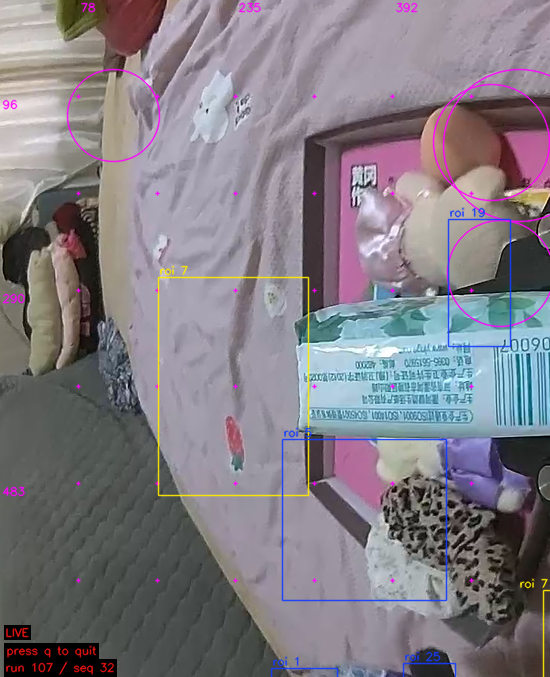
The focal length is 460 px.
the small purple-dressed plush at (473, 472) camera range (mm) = 202
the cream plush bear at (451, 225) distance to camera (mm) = 167
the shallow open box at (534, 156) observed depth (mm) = 180
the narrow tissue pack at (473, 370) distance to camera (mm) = 76
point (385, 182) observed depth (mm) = 290
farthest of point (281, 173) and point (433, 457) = point (281, 173)
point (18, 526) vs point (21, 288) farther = point (21, 288)
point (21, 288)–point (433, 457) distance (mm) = 2819
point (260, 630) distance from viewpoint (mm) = 685
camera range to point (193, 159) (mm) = 584
